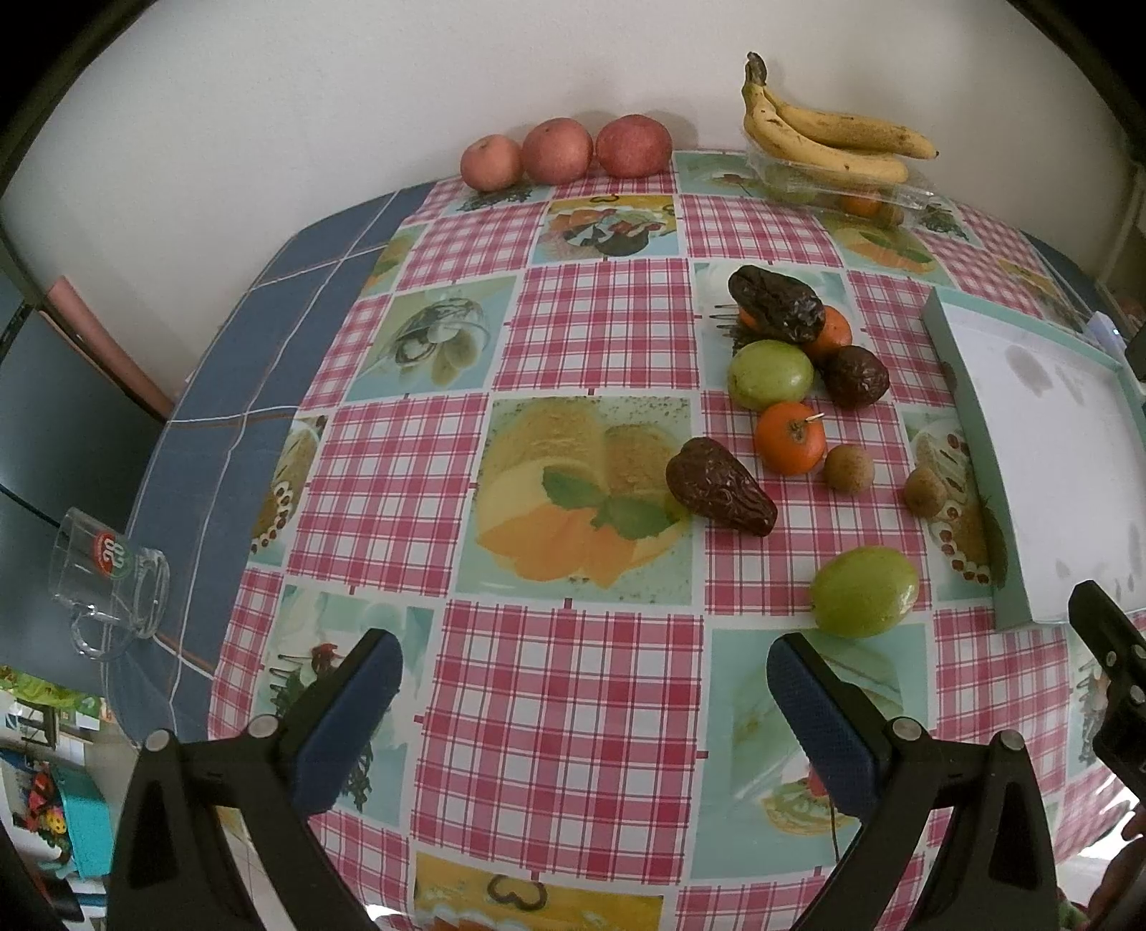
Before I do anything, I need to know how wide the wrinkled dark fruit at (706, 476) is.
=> Probably around 2.8 centimetres.
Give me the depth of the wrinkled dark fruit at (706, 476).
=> The wrinkled dark fruit at (706, 476) sits about 18.1 centimetres away.
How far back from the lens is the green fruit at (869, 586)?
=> It's 14.6 centimetres away.
